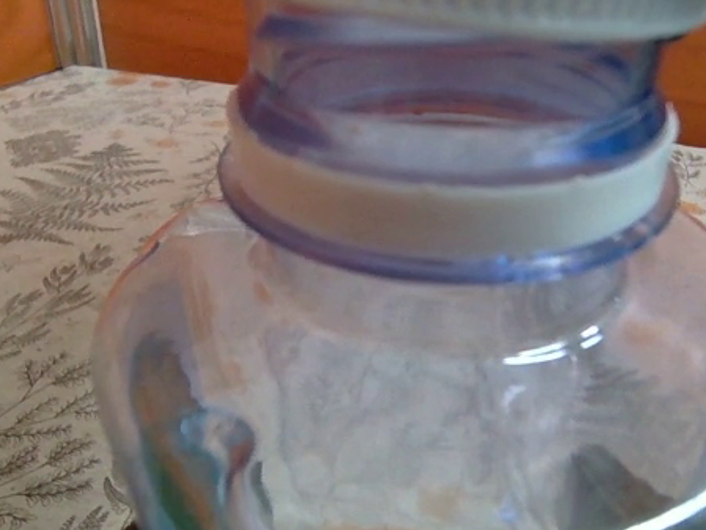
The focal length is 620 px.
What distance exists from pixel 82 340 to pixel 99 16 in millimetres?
542

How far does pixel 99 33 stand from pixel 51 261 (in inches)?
18.41

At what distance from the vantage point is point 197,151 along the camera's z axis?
1.565 feet

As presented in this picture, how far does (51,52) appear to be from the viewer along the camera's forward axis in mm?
701

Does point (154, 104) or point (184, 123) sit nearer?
point (184, 123)

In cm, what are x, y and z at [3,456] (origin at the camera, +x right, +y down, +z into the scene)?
(-12.2, 6.7, 22.7)

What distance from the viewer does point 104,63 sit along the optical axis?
72.1cm

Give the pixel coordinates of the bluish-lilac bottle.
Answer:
(439, 390)

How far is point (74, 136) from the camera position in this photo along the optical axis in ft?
1.62

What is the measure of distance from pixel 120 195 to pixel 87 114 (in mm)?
174

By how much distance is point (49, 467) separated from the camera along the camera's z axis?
0.732ft

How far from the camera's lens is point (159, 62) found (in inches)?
27.65

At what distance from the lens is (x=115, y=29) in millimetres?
700

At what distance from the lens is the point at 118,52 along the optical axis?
71.2cm

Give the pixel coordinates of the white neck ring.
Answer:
[448, 194]

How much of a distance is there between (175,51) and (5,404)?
533 mm

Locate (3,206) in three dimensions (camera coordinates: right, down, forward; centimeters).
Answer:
(-21.1, -3.6, 38.9)

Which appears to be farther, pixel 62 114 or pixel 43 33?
pixel 43 33

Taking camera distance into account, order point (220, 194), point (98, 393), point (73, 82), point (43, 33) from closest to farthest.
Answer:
point (98, 393)
point (220, 194)
point (73, 82)
point (43, 33)
